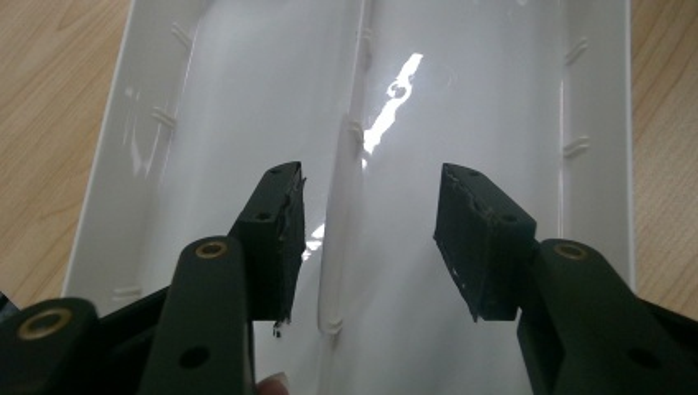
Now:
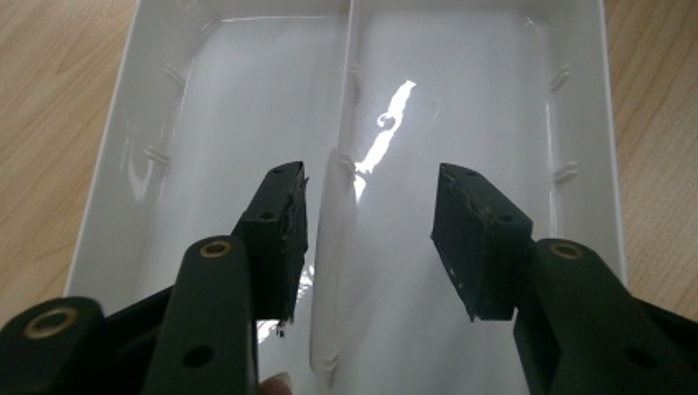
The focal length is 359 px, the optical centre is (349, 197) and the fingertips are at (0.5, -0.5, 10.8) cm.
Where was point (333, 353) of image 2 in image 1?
[337, 317]
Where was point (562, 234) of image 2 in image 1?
[569, 216]
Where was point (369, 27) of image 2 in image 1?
out of view
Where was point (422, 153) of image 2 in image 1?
[431, 126]
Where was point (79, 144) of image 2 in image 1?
[82, 104]
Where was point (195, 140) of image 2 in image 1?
[201, 106]
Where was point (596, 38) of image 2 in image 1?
[617, 11]
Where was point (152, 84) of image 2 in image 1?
[158, 44]
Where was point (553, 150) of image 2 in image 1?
[565, 125]
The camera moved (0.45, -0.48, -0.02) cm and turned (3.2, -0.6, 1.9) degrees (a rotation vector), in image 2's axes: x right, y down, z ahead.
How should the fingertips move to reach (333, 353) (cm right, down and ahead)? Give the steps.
Match in image 1: (337, 317)
Lens distortion: small
Corrected for the turn = (337, 317) rotated by (-3.2, 0.6, -1.9) degrees = (345, 340)
Parallax in y = 340 − 353 = -13 px
Pixels from centre = 340 − 197 = 143 px
Depth = (focal length × move down − pixels from centre × move ahead) ÷ parallax = (359 × (-0.48) − 143 × (-0.02)) ÷ (-13) = (-172.32 − (-2.86)) ÷ (-13) = -169.46 ÷ (-13) = 13.0 cm
Right of the camera = (x − centre x) × depth ÷ focal length = (333 − 349) × 13.0 ÷ 359 = -0.6 cm
Down from the camera = (y − centre y) × depth ÷ focal length = (353 − 197) × 13.0 ÷ 359 = 5.6 cm
Offset = (right, down, depth) − fingertips = (-0.6, 5.6, 13.0) − (0.5, -0.5, 10.8) = (-1.1, 6.1, 2.2) cm
Between the fingers? no
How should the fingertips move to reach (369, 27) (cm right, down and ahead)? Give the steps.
Match in image 1: out of view, so can't triangulate
Estimated depth ≈ 16.2 cm
Right of the camera = (x − centre x) × depth ÷ focal length = (369 − 349) × 16.2 ÷ 359 = 0.9 cm
Down from the camera = (y − centre y) × depth ÷ focal length = (27 − 197) × 16.2 ÷ 359 = -7.7 cm
Offset = (right, down, depth) − fingertips = (0.9, -7.7, 16.2) − (0.5, -0.5, 10.8) = (0.4, -7.2, 5.4) cm
Between the fingers? no
